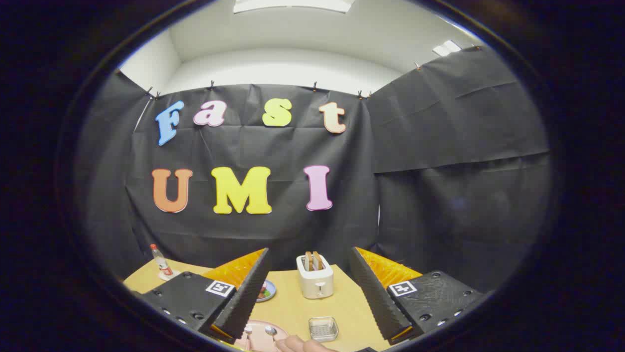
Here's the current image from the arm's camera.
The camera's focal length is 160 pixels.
### The spot at pixel (255, 185): less than 200cm from camera? Yes or no?
Yes

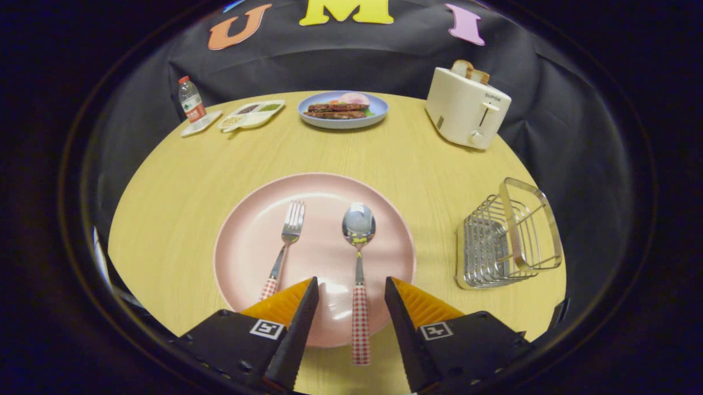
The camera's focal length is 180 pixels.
### The spot at pixel (415, 320): less than 3cm from camera? Yes or no?
No

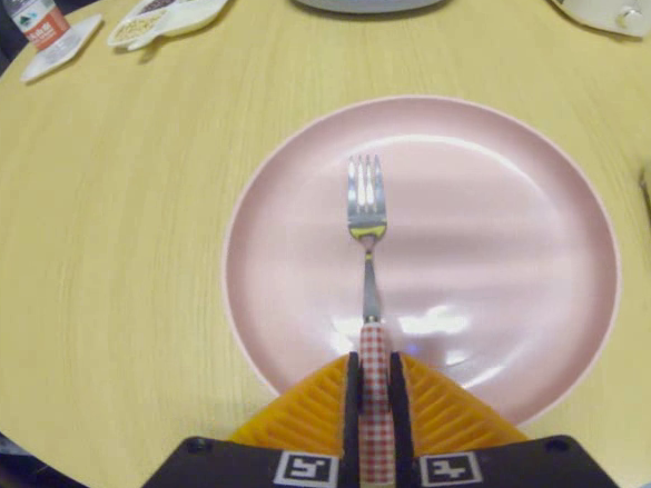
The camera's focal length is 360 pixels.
### The spot at pixel (644, 118): less than 40cm from camera? Yes or no?
Yes

